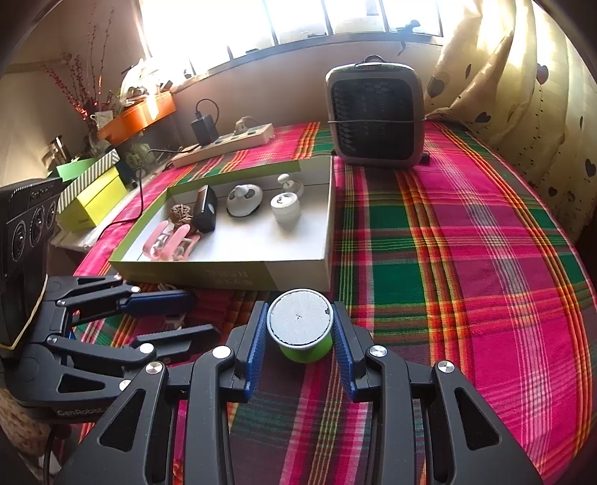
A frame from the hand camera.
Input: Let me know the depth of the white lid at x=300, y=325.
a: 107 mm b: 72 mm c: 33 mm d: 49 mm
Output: a: 107 mm
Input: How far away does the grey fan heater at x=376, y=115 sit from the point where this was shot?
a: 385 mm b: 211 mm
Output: b: 211 mm
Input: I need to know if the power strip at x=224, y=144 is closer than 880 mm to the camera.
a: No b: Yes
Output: b: Yes
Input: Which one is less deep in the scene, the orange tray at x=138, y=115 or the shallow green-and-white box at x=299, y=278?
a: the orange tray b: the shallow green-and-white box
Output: b: the shallow green-and-white box
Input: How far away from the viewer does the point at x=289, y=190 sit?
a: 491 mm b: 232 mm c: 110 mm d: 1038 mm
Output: b: 232 mm
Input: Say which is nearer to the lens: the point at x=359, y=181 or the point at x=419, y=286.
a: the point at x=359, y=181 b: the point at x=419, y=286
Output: b: the point at x=419, y=286
